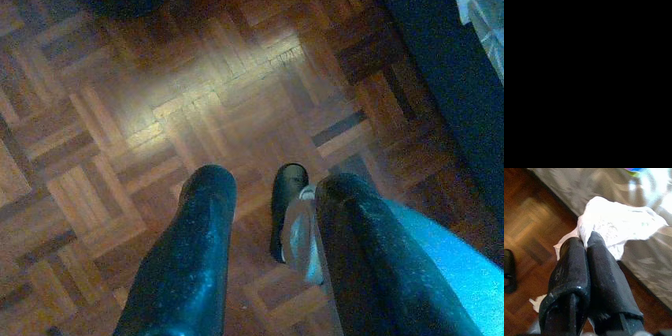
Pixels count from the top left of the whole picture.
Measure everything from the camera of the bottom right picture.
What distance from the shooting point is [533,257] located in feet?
2.092

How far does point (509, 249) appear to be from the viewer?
0.628 meters

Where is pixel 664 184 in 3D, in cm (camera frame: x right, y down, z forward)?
(10.3, -9.2, 19.6)

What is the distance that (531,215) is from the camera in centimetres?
62.7

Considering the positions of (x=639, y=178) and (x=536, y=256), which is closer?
(x=639, y=178)

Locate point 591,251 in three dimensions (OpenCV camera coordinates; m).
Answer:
(0.002, 0.000, 0.068)

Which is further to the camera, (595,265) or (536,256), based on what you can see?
(536,256)

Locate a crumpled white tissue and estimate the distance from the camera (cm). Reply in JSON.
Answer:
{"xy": [615, 226], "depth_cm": 11.2}

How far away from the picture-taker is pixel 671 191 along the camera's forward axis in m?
0.198

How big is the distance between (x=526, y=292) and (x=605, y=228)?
0.640 metres

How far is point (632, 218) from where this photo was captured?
122mm

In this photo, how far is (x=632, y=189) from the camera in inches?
8.03

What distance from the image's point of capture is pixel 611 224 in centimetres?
11.1

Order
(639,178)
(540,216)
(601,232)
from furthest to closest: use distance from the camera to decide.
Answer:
(540,216) > (639,178) > (601,232)

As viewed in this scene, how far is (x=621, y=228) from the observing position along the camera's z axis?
0.113 m

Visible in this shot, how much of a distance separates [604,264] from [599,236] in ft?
0.080

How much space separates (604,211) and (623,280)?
0.065 metres

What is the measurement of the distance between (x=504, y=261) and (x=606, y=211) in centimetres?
63.9
